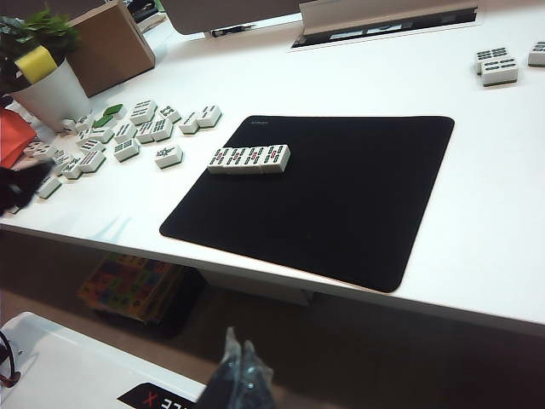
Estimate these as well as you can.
[INFO] far object pixel (240, 317) vs pixel (107, 80): pixel (240, 317)
[INFO] farthest of pixel (315, 143) and pixel (215, 141): pixel (215, 141)
[INFO] pixel (363, 105) depth estimate: 64 centimetres
[INFO] camera-nearest of pixel (20, 328) and pixel (433, 188): pixel (433, 188)
[INFO] 3D distance between pixel (433, 188) and pixel (363, 105): 23 centimetres
